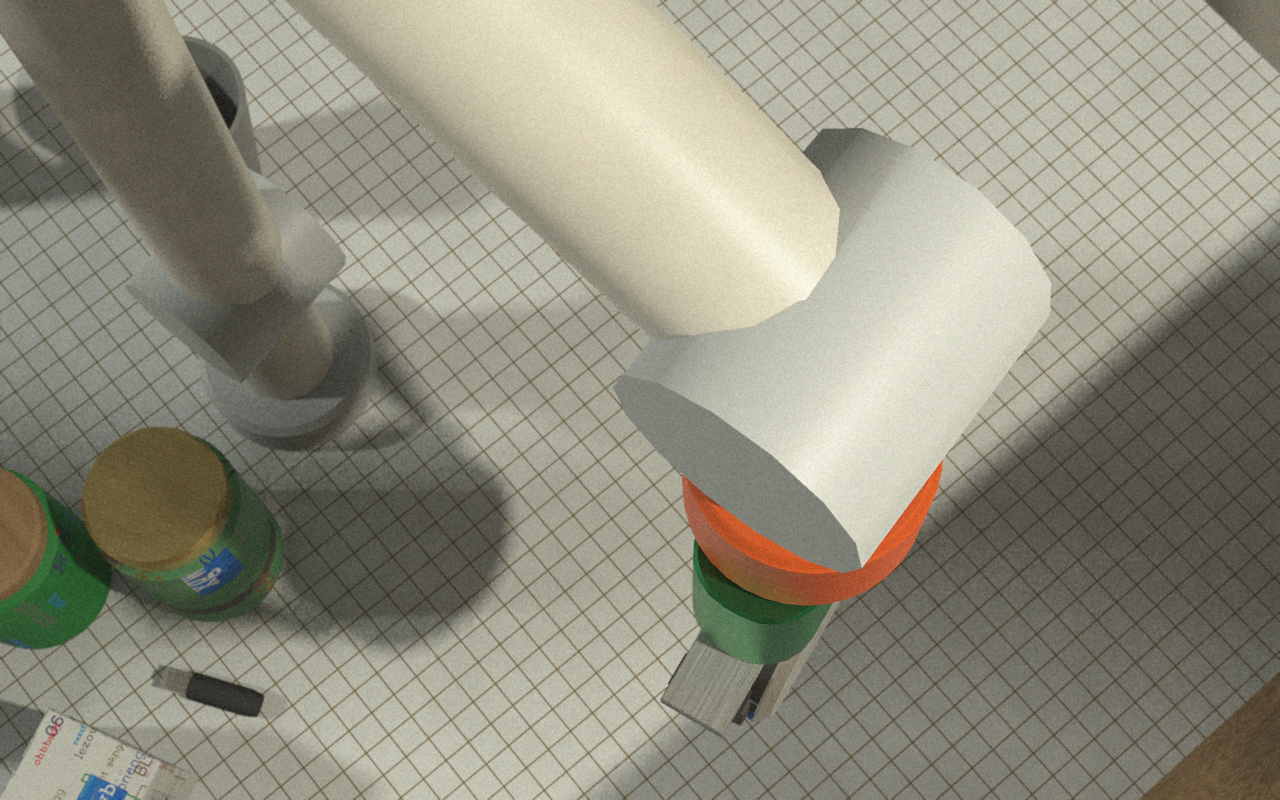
**State how much farther from the camera the point at (352, 314) is than the point at (202, 547). (Unit: cm)**
The point at (352, 314) is 13.6 centimeters farther back.

**State how much farther from the camera the point at (331, 762) is than the point at (859, 308). (Unit: cm)**
The point at (331, 762) is 55.8 centimeters farther back.

**What's the depth of the plug located at (213, 692) in this frame (cm)?**
Roughly 95.0 centimeters from the viewpoint.

**From where this photo was taken, how far away is the jar located at (182, 524) (cm)?**
Roughly 84.9 centimeters from the viewpoint.

